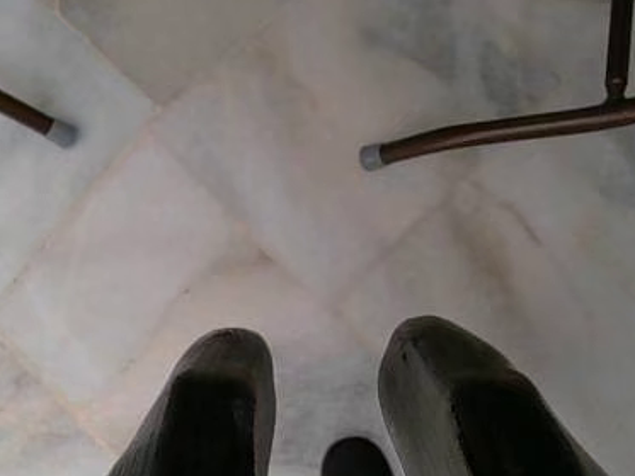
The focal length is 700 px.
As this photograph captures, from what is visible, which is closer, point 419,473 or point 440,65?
point 419,473

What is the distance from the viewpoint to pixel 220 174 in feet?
2.401

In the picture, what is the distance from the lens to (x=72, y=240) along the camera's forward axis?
0.708 m

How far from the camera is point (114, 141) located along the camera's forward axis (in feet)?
2.418

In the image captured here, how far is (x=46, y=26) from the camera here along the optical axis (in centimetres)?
77.3

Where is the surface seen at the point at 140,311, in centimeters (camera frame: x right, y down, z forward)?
(-18.0, 7.6, 69.2)

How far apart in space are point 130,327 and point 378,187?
0.293 m

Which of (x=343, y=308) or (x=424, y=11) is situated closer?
(x=343, y=308)

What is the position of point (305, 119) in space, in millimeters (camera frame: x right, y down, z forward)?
(-13, -124, 751)

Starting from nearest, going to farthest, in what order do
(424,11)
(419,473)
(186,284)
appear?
(419,473)
(186,284)
(424,11)

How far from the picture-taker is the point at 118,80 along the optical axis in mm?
756

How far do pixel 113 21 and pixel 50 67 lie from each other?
0.086m

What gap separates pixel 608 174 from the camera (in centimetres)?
75.0

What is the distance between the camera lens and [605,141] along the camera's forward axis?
76.0cm

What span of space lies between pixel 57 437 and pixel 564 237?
1.813 feet

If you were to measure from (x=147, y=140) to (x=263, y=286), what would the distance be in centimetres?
20.1

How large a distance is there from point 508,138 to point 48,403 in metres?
0.509

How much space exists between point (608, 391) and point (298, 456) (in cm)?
31.5

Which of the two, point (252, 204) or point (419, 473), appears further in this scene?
point (252, 204)

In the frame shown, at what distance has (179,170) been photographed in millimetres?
731

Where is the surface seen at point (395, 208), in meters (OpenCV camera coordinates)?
(0.081, -0.029, 0.730)

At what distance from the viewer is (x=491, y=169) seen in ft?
2.446

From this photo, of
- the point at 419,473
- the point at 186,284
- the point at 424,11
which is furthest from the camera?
the point at 424,11
